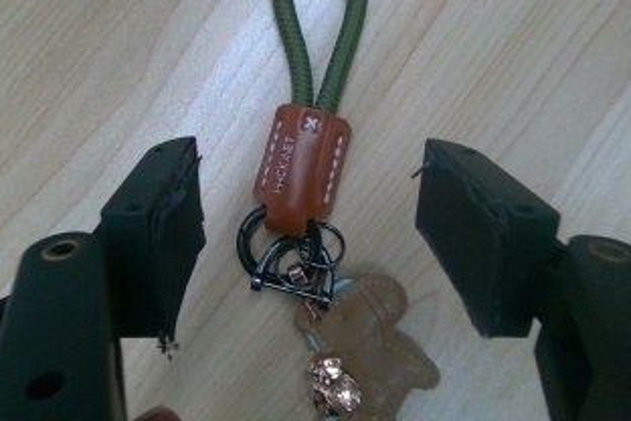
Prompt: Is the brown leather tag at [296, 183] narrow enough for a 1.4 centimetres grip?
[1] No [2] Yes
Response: 1

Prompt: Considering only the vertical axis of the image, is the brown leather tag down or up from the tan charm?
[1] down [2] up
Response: 2

